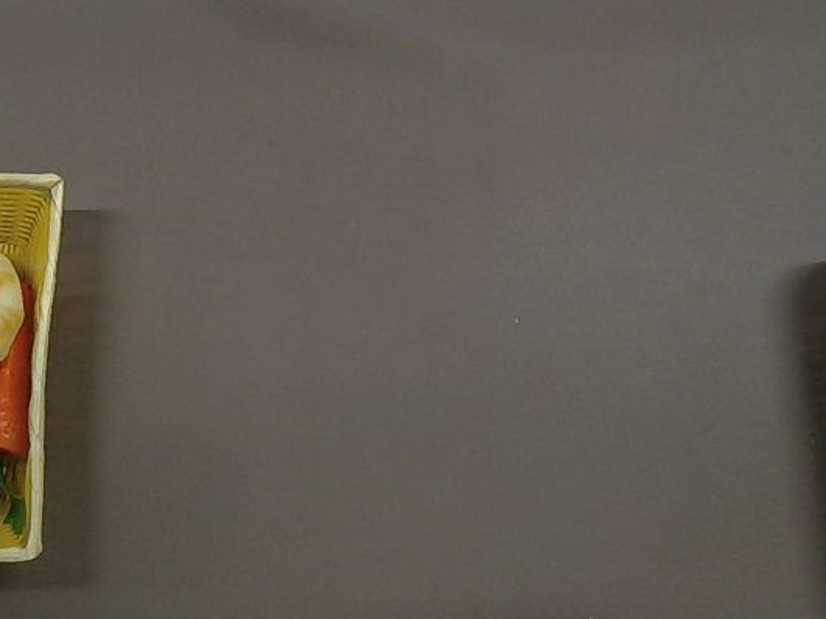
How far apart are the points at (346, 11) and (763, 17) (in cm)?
36.4
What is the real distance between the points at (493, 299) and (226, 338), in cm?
22.6
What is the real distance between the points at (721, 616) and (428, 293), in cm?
34.9
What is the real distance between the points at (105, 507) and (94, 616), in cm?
8.6
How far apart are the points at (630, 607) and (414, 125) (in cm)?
43.4
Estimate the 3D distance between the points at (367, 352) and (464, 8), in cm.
31.3
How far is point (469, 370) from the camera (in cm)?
88.1
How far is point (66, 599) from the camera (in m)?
0.85
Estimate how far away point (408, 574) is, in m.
0.85
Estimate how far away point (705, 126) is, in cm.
90.5
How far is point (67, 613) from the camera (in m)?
0.85
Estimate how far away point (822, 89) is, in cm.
91.9
